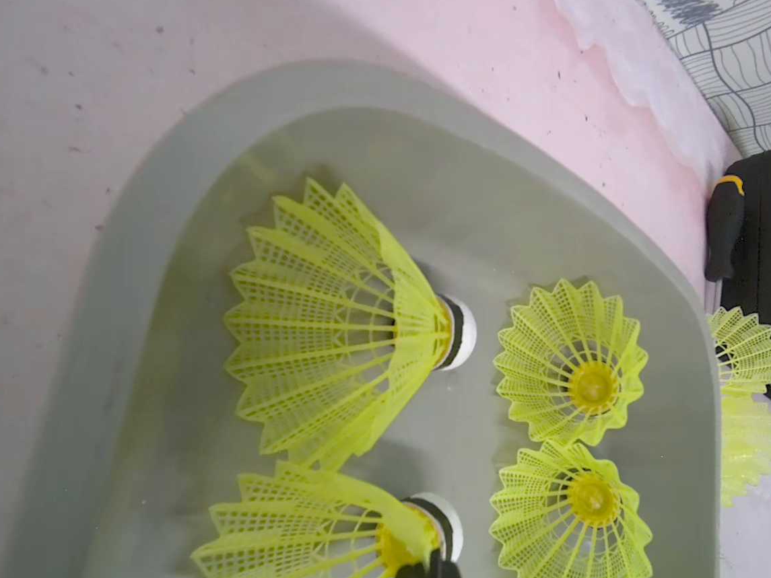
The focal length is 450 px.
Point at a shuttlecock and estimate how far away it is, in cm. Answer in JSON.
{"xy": [571, 360], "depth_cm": 19.9}
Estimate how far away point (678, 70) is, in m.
0.37
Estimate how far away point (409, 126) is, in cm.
10.0
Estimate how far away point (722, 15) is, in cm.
36.9
